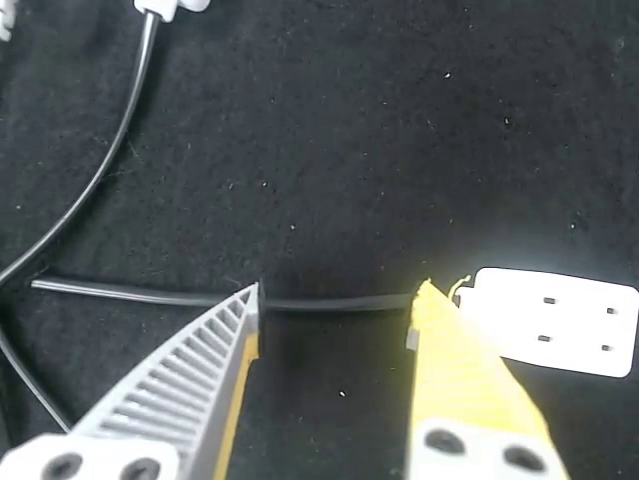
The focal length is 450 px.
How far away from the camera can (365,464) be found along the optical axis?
5.89 inches

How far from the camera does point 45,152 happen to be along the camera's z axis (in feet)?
0.456

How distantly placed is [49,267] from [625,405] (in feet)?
0.671

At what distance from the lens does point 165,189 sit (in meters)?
0.146

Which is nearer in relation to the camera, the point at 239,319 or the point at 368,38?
the point at 239,319

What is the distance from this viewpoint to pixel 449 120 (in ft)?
0.544

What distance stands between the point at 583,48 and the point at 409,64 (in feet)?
0.242

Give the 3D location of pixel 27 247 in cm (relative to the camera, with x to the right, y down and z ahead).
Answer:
(-8.3, 0.4, 13.6)

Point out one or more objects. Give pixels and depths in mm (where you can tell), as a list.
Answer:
- outlet socket [554, 320]: 143 mm
- socket cord [120, 292]

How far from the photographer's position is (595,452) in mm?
163

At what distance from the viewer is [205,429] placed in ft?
0.266

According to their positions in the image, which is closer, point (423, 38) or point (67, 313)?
point (67, 313)

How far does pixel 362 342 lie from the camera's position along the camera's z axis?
0.153m

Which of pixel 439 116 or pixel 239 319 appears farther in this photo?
pixel 439 116

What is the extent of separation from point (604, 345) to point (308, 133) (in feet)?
0.386

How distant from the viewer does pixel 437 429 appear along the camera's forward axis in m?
0.078

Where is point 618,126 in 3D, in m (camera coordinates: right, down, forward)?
(0.122, -0.042, 0.178)

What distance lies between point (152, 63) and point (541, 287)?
144mm
